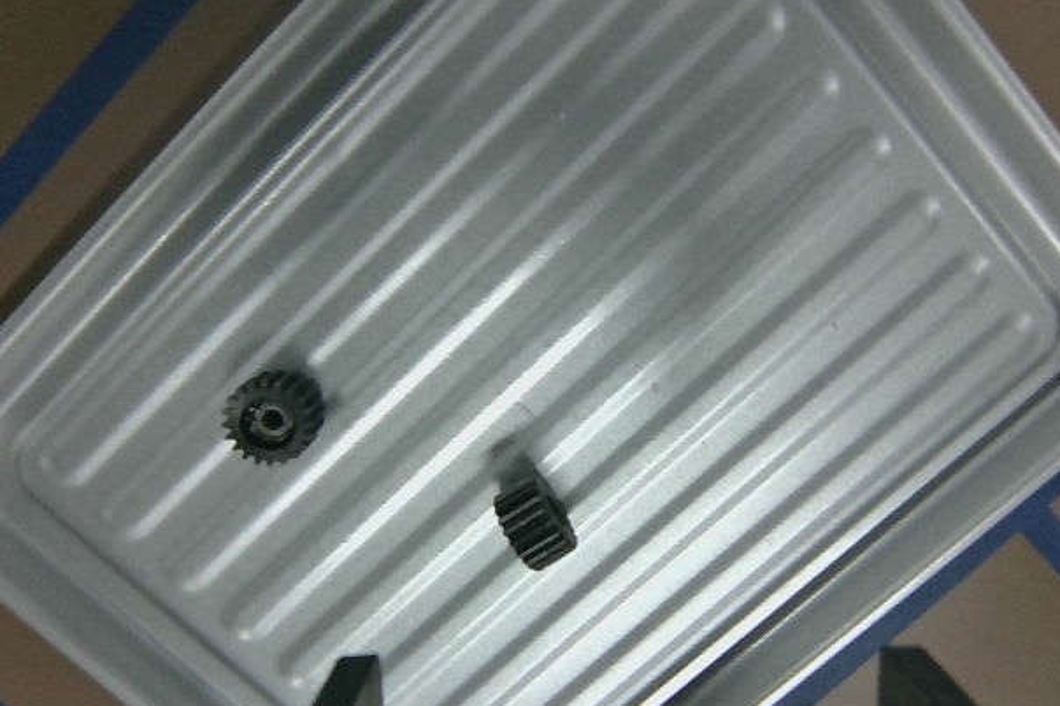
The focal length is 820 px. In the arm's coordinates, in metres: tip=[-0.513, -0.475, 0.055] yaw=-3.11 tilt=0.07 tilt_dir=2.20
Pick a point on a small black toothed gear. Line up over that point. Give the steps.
Small black toothed gear: pixel (274, 411)
Where the gripper would land: (601, 560)
Offset right in the picture ≈ -0.080 m
Offset up in the picture ≈ 0.044 m
Picture right, in the arm's axes = (cos(yaw), sin(yaw)) = (cos(-3.11), sin(-3.11)) = (-1.000, -0.032)
Picture up, in the arm's axes = (-sin(yaw), cos(yaw)) = (0.032, -1.000)
Move = offset right × picture right + offset up × picture up = -0.080 × (-1.000, -0.032) + 0.044 × (0.032, -1.000) = (0.081, -0.041) m
Target = tip + move = (-0.513, -0.475) + (0.081, -0.041) = (-0.432, -0.516) m
Length of the move = √(0.081² + (-0.041)²) = 0.091 m
Lined up to begin with (within 0.02 m)? 0.091 ≥ 0.02, so no
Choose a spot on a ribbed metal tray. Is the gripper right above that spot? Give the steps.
Ribbed metal tray: pixel (727, 230)
Where the gripper would land: (601, 560)
Offset right in the picture ≈ 0.031 m
Offset up in the picture ≈ 0.084 m
Picture right, in the arm's axes = (cos(yaw), sin(yaw)) = (cos(-3.11), sin(-3.11)) = (-1.000, -0.032)
Picture up, in the arm's axes = (-sin(yaw), cos(yaw)) = (0.032, -1.000)
Move = offset right × picture right + offset up × picture up = 0.031 × (-1.000, -0.032) + 0.084 × (0.032, -1.000) = (-0.028, -0.085) m
Target = tip + move = (-0.513, -0.475) + (-0.028, -0.085) = (-0.541, -0.560) m
Length of the move = √((-0.028)² + (-0.085)²) = 0.089 m
Lined up (within 0.02 m)? 0.089 ≥ 0.02, so no
